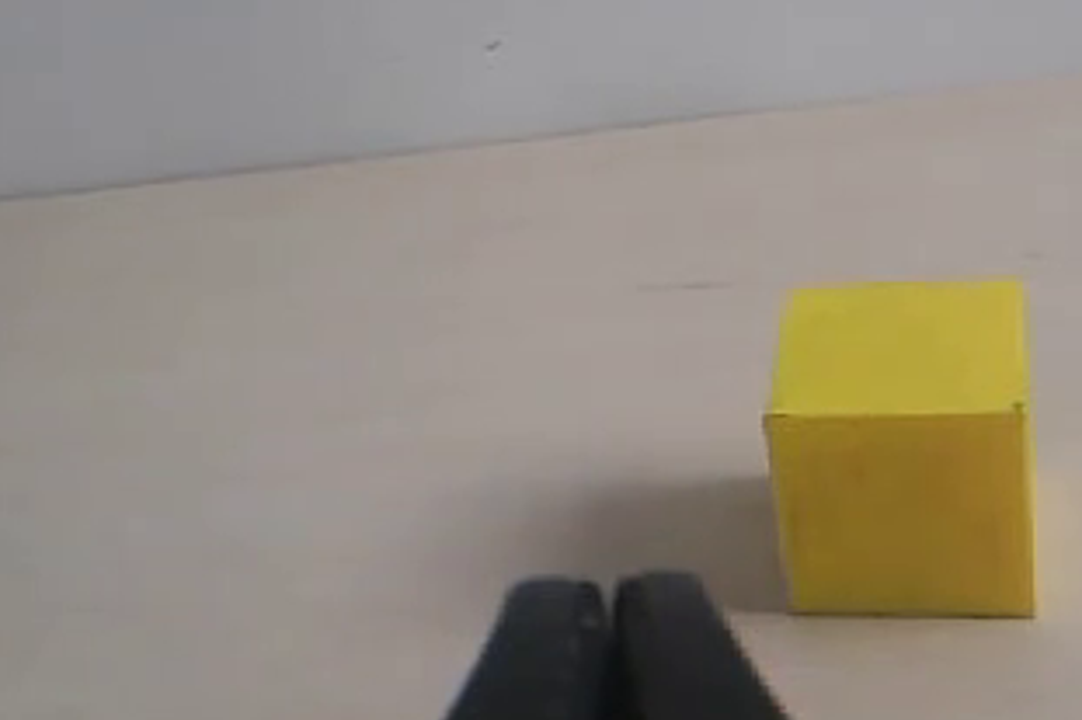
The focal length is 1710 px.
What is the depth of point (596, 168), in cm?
64.3
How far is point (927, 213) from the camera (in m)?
0.575
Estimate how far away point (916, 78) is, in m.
0.658
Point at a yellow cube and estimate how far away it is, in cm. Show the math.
Location: (895, 426)
Opposite edges: (894, 285), (902, 609)
Apparent span = √((902 − 894)² + (609 − 285)²) = 324 px
Physical span ≈ 7.6 cm
Depth = focal length × physical span ÷ apparent span = 1710 × 7.6 ÷ 324 = 40.1 cm
